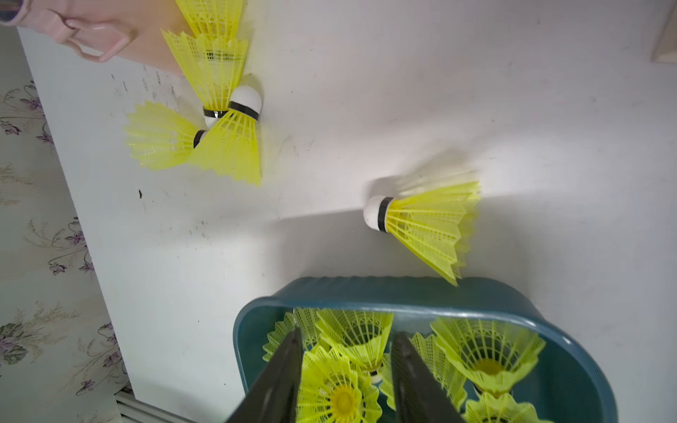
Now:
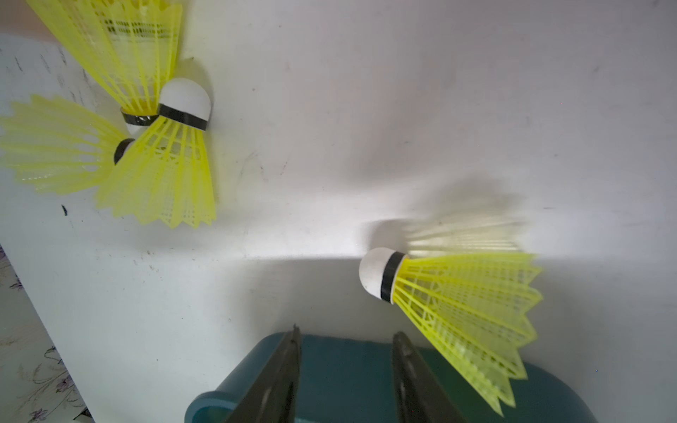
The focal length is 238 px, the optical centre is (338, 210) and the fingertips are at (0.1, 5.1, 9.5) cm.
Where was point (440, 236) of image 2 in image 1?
[421, 186]
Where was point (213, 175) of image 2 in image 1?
[259, 154]
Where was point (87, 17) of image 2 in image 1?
[199, 47]
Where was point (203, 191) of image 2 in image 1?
[255, 161]
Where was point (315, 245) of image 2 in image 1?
[331, 202]
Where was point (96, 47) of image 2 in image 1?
[200, 65]
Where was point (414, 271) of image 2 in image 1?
[398, 208]
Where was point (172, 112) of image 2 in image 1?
[238, 106]
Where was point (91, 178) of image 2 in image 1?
[176, 158]
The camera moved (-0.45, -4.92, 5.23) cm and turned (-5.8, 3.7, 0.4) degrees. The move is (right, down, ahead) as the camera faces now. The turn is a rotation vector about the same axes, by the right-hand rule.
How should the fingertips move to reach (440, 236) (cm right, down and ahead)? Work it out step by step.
In image 1: (421, 186)
Lens distortion: small
Without the rotation = (421, 186) rotated by (5.8, -3.7, -0.4) degrees = (405, 162)
Disparity in y = 162 − 236 = -74 px
Pixels from centre = 162 − 210 = -48 px
Depth = (focal length × move down − pixels from centre × move ahead) ÷ disparity = (238 × (-4.92) − (-48) × 5.23) ÷ (-74) = (-1170.96 − (-251.04)) ÷ (-74) = -919.92 ÷ (-74) = 12.4 cm
Right of the camera = (x − centre x) × depth ÷ focal length = (440 − 338) × 12.4 ÷ 238 = 5.3 cm
Down from the camera = (y − centre y) × depth ÷ focal length = (236 − 210) × 12.4 ÷ 238 = 1.4 cm
From the fingertips = (right, down, depth) − fingertips = (5.3, 1.4, 12.4) − (0.1, 5.1, 9.5) = (5.2, -3.7, 2.9) cm
Between the fingers? no
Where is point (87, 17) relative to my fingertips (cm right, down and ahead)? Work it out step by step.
In image 1: (199, 47)
Lens distortion: small
Without the rotation = (199, 47) rotated by (5.8, -3.7, -0.4) degrees = (163, 2)
Disparity in x = 163 − 87 = 76 px
Pixels from centre = 163 − 338 = -175 px
Depth = (focal length × move right − pixels from centre × move ahead) ÷ disparity = (238 × (-0.45) − (-175) × 5.23) ÷ 76 = (-107.1 − (-915.25)) ÷ 76 = 808.15 ÷ 76 = 10.6 cm
Right of the camera ≈ -11.3 cm
Down from the camera ≈ -8.0 cm
From the fingertips = (right, down, depth) − fingertips = (-11.3, -8.0, 10.6) − (0.1, 5.1, 9.5) = (-11.4, -13.1, 1.1) cm
Between the fingers? no
